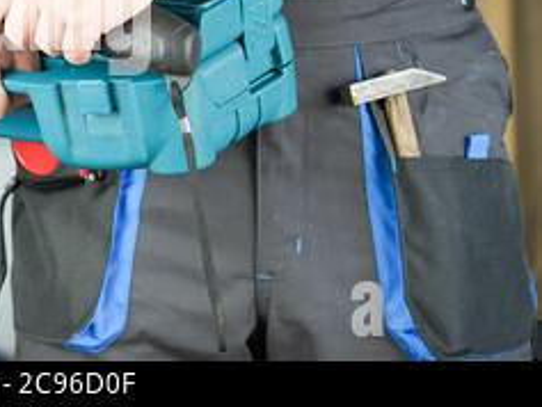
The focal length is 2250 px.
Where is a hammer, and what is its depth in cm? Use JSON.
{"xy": [396, 104], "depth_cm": 162.7}
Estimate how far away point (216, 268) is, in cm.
163.3
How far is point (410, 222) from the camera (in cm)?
163.2
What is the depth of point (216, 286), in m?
1.615
